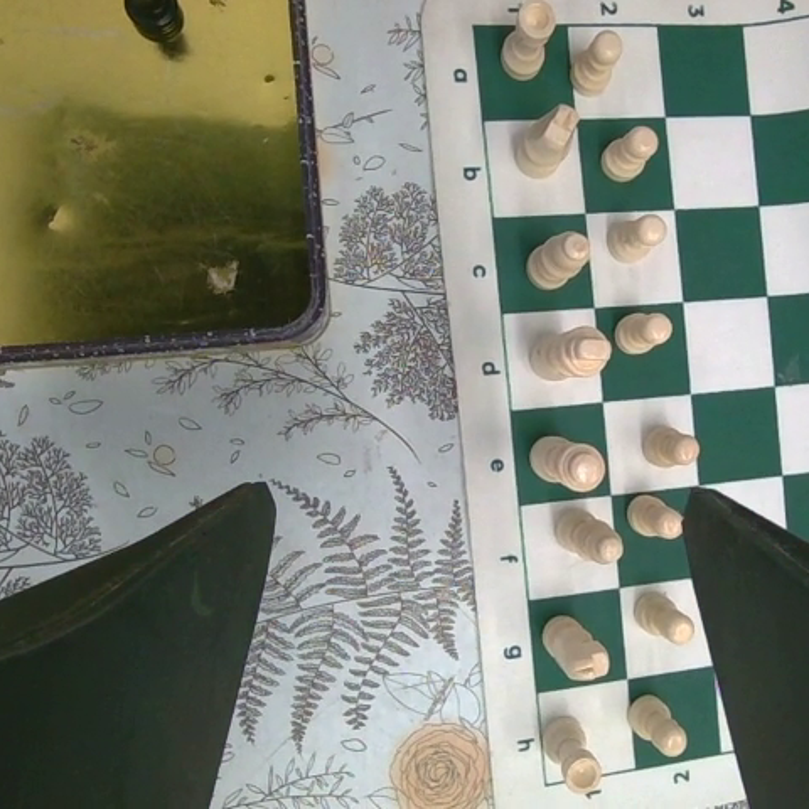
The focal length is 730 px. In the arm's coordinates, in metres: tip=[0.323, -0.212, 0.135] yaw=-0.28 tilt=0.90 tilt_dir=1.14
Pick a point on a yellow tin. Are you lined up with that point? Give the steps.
Yellow tin: pixel (27, 186)
Where the gripper would land if lowered straight down: (425, 464)
Error right in the image: about -0.139 m
Error up in the image: about 0.099 m
Image right, in the arm's axes = (cos(yaw), sin(yaw)) = (cos(-0.28), sin(-0.28)) = (0.961, -0.276)
Image up, in the arm's axes = (-sin(yaw), cos(yaw)) = (0.276, 0.961)
Move = error right * image right + error up * image up = -0.139 * (0.961, -0.276) + 0.099 * (0.276, 0.961) = (-0.106, 0.134) m
Target = tip + move = (0.323, -0.212) + (-0.106, 0.134) = (0.217, -0.078) m
Distance to move = sqrt((-0.106)^2 + 0.134^2) = 0.171 m
Lined up (within 0.02 m)? 0.171 >= 0.02, so no
